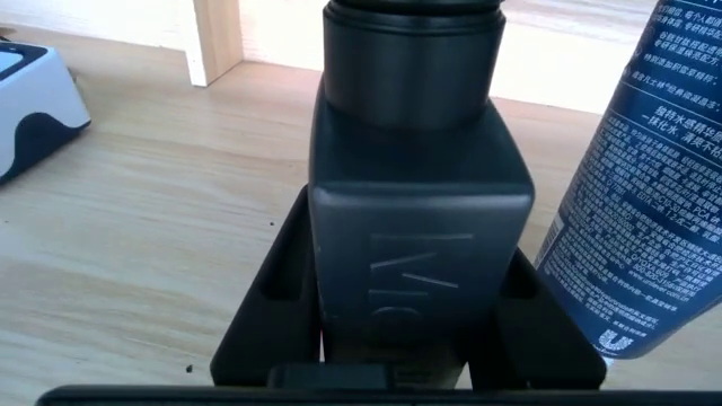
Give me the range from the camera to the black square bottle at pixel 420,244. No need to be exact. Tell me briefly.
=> 62 millimeters or so.
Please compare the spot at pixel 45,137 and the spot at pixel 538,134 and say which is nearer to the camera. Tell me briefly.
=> The spot at pixel 45,137 is in front.
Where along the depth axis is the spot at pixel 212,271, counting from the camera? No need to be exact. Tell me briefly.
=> 212 millimeters.
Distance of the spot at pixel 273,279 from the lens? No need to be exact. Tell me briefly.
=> That's 85 millimeters.
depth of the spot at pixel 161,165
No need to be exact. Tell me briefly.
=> It's roughly 288 millimeters from the lens.
